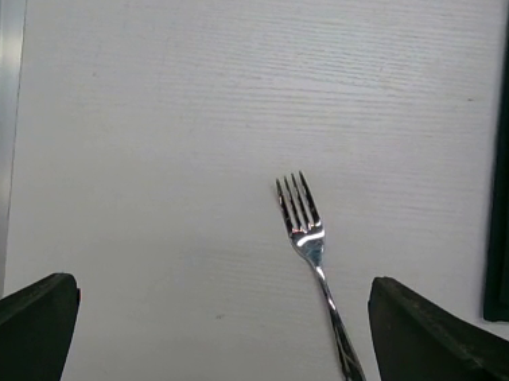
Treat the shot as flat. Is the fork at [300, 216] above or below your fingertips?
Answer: above
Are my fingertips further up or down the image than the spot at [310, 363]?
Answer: up
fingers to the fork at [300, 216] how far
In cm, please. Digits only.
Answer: 20.9
